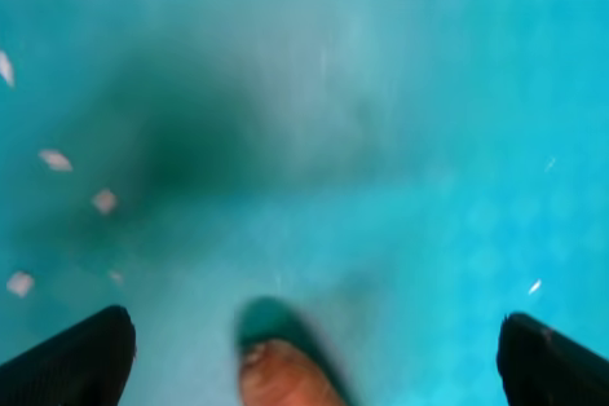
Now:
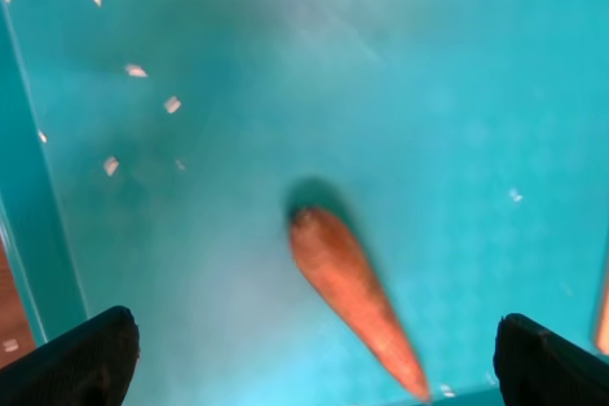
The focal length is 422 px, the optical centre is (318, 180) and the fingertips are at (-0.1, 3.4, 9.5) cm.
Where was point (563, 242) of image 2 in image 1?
[594, 333]
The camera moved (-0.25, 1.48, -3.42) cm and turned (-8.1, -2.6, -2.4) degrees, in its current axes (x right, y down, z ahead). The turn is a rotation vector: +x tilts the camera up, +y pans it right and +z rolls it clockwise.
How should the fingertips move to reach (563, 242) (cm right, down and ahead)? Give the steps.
Match in image 1: (594, 333)
Lens distortion: small
Without the rotation = (594, 333) rotated by (8.1, 2.6, 2.4) degrees = (604, 283)
Disparity in x = 604 - 563 = 41 px
Pixels from centre = 604 - 318 = 286 px
Depth = (focal length × move right - pixels from centre × move ahead) / disparity = (422 × (-0.25) - 286 × (-3.42)) / 41 = (-105.5 - (-978.12)) / 41 = 872.62 / 41 = 21.3 cm
Right of the camera = (x - centre x) × depth / focal length = (563 - 318) × 21.3 / 422 = 12.4 cm
Down from the camera = (y - centre y) × depth / focal length = (242 - 180) × 21.3 / 422 = 3.1 cm
From the fingertips = (right, down, depth) - fingertips = (12.4, 3.1, 21.3) - (-0.1, 3.4, 9.5) = (12.5, -0.3, 11.8) cm
Between the fingers? no
